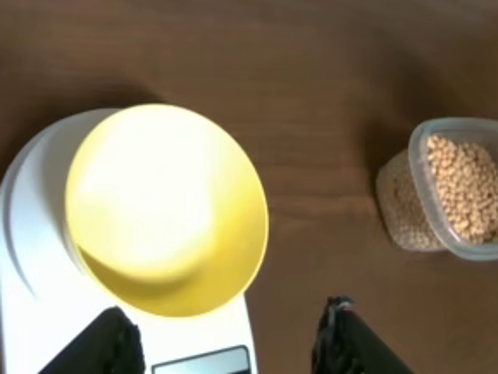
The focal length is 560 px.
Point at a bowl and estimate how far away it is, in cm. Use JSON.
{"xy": [168, 214], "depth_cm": 34.9}
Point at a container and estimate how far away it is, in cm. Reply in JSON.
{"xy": [493, 135], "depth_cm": 52.0}
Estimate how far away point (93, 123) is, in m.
0.343
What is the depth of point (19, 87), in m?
0.367
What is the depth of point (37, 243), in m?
0.302
